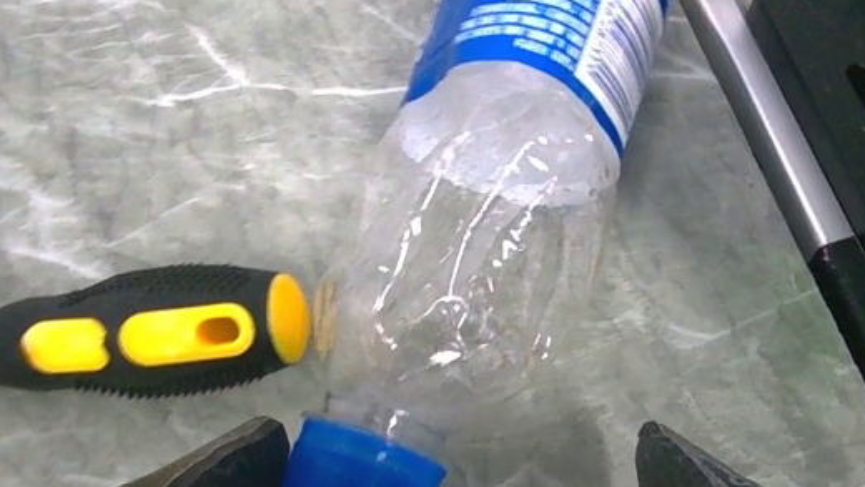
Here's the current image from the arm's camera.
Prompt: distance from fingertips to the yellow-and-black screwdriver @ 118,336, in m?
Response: approx. 0.077 m

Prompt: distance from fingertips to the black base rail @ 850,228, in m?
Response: approx. 0.115 m

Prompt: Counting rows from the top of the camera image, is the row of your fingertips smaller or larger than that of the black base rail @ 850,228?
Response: larger

